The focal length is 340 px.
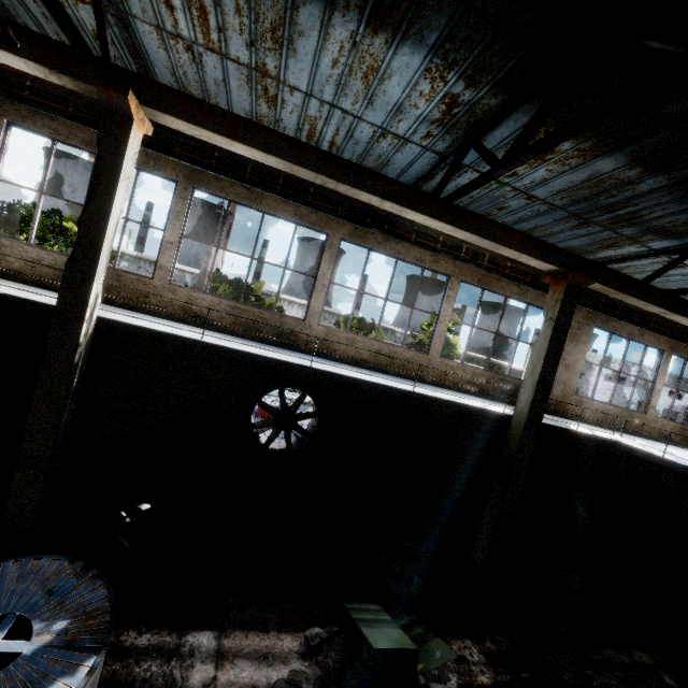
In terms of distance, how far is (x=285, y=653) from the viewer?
5277mm

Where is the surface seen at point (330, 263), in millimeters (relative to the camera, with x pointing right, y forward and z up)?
(-389, 9953, 2317)

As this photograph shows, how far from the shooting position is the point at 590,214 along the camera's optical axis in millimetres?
8828

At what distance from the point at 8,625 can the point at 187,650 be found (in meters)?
2.32

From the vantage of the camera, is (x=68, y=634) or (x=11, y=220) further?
(x=11, y=220)

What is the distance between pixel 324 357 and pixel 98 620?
7197 millimetres

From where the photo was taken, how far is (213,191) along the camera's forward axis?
9.04 meters

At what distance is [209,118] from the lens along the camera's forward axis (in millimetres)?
6117

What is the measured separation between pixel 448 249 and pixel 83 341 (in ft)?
31.4

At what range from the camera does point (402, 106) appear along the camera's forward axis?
22.3 feet

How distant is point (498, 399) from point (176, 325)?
10246 mm

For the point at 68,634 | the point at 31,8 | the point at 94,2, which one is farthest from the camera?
the point at 31,8

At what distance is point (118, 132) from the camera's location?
229 inches

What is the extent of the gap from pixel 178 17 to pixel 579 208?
9522 mm

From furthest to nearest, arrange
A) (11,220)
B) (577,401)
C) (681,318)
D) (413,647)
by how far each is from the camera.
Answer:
(11,220) → (577,401) → (681,318) → (413,647)

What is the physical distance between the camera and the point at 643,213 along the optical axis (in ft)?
26.8

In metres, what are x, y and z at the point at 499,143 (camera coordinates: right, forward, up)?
(3.21, 7.11, 4.14)

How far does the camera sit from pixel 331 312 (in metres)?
54.6

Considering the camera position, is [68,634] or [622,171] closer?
[68,634]

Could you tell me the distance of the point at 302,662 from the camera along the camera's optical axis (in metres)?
5.20

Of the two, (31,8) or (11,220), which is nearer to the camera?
(31,8)

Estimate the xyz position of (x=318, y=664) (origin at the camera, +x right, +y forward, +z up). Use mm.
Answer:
(-382, 5199, -4850)

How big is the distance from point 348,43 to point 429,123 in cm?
221
